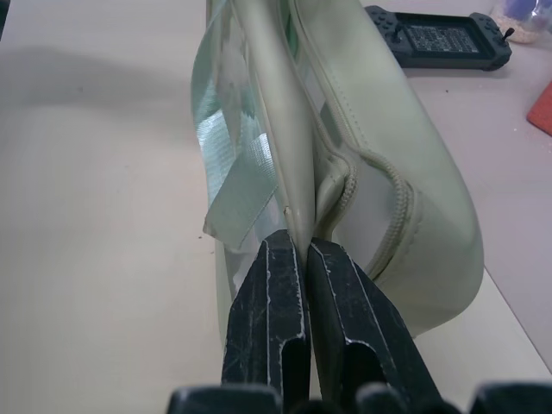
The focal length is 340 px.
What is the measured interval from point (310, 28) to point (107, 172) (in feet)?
0.658

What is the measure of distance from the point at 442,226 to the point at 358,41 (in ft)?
0.291

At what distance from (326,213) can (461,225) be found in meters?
0.038

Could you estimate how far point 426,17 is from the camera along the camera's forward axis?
45.0cm

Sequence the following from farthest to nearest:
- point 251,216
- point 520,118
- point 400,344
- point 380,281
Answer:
point 520,118
point 251,216
point 380,281
point 400,344

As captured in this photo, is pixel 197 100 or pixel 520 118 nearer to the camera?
pixel 197 100

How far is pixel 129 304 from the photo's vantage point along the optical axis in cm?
21.9

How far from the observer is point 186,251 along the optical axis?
24.7 centimetres

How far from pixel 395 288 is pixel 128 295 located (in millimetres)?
182

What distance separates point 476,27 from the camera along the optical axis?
46.0cm

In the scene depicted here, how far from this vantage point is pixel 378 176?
0.323 feet

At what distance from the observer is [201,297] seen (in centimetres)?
23.0

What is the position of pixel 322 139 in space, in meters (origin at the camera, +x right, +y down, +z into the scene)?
(0.015, -0.022, 0.108)

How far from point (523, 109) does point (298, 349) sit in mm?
509

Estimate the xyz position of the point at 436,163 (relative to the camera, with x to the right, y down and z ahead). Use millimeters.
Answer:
(51, -14, 106)

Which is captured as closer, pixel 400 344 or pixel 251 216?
pixel 400 344

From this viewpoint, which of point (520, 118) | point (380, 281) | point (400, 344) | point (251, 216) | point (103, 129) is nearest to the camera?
point (400, 344)

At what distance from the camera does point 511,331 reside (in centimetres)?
25.3

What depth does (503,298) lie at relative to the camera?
10.54 inches

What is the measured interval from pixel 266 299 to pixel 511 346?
0.871ft

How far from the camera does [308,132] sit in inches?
3.98

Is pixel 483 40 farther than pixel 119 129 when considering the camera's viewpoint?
Yes

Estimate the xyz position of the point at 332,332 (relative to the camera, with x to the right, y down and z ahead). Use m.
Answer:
(0.011, 0.023, 0.063)
